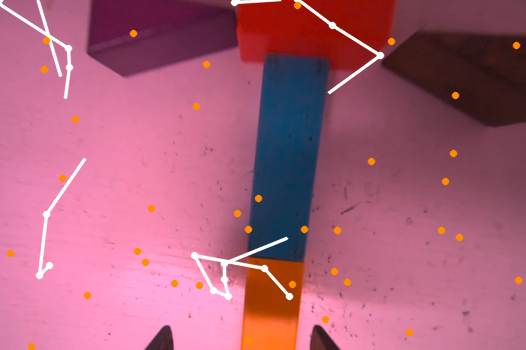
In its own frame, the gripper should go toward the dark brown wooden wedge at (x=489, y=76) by 9.8 centimetres to the right and 8.9 centimetres up.
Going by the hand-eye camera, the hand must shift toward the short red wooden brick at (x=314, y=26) up.
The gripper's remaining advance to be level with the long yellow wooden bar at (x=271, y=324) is 2.2 centimetres.
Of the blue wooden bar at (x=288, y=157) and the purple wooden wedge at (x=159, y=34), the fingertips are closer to the blue wooden bar.
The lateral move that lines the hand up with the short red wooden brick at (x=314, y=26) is 2.7 centimetres to the right.
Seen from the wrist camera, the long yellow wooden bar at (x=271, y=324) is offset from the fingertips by 1.5 centimetres to the right.
